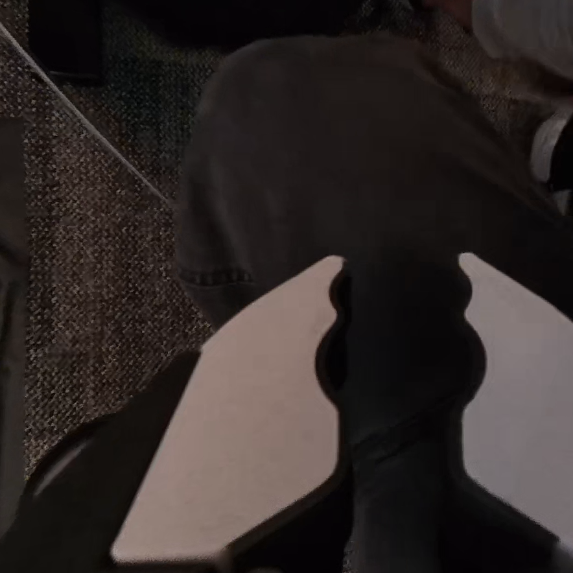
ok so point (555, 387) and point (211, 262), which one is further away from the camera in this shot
point (211, 262)
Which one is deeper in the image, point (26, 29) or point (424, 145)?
point (26, 29)
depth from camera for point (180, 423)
0.084 metres
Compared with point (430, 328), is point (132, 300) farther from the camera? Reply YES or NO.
YES
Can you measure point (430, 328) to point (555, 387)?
0.120 metres
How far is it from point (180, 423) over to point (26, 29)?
0.809 metres
